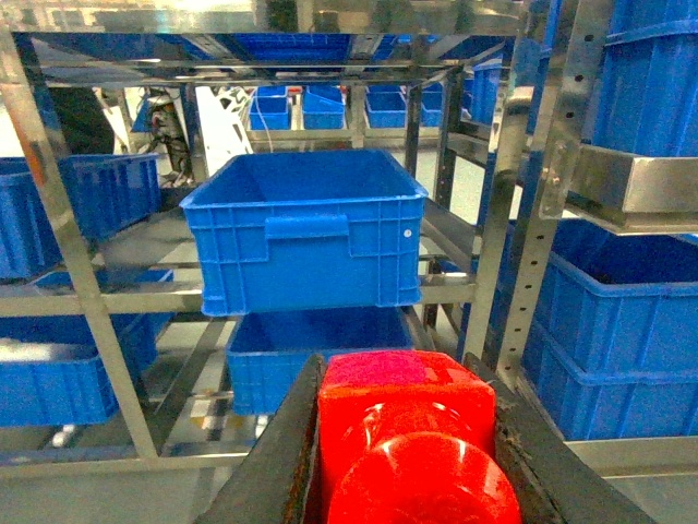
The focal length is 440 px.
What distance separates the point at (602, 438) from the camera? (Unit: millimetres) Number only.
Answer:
860
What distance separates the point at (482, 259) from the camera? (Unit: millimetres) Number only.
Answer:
717
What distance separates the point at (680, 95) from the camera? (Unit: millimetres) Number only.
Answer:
533
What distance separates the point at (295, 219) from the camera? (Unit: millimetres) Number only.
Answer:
562
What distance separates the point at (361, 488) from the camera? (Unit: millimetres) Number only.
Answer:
64
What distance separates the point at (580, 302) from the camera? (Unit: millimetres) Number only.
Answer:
778
